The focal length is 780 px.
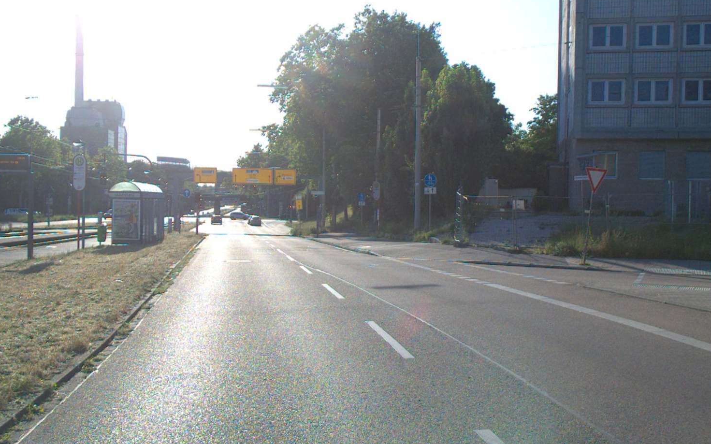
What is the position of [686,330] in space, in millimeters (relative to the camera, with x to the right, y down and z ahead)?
(4155, 1296, 9892)

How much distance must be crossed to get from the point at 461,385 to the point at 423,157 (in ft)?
126

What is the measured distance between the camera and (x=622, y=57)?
40434 millimetres

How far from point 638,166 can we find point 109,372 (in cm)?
3732

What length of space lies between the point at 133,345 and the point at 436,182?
96.0 feet

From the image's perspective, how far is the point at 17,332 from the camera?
961 centimetres

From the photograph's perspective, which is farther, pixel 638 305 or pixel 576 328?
pixel 638 305

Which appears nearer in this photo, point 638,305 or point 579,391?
point 579,391

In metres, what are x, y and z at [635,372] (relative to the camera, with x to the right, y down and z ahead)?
(2.63, 1.35, 7.38)

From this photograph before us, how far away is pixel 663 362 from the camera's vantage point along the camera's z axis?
26.2ft

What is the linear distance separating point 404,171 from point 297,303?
38.8m

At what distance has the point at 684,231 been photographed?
27.2 m

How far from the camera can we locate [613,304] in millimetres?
12592

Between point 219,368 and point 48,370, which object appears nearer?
point 48,370

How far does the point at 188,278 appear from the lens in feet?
60.9

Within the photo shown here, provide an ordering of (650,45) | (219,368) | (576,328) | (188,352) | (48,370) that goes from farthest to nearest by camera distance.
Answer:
(650,45) > (576,328) > (188,352) > (219,368) > (48,370)

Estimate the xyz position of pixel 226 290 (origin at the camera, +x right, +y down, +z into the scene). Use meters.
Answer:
(-2.58, 1.30, 15.57)

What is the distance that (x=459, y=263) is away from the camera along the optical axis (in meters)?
24.7

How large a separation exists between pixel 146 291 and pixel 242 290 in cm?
197

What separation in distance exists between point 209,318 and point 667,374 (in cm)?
679

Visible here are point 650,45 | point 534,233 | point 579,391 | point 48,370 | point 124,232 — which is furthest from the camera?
point 650,45

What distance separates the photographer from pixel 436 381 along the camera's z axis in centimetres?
718

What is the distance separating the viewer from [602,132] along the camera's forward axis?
4024cm
